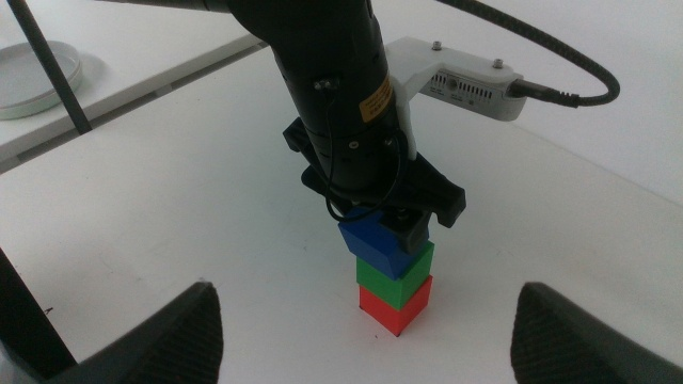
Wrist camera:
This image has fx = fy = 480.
Tell me if the point at (391, 254) is nearer to the camera than 49 centimeters. Write 1 for yes and 0 for no.
1

distance from camera to the point at (209, 291)?
11.0 centimeters.

what depth is the point at (599, 284) at
50.6 centimeters.

I need to know: is the point at (82, 338) nearer the camera than the point at (272, 95) is? Write 1 for yes and 0 for no.
1

What's the depth of the point at (91, 213) in this frame?
58.8 centimeters.

